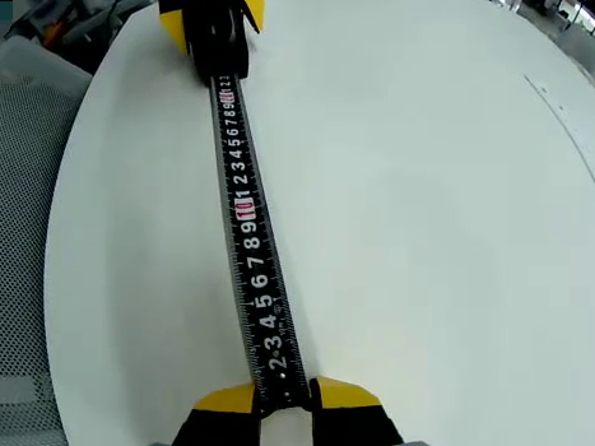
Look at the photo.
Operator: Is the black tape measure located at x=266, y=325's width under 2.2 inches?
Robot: Yes.
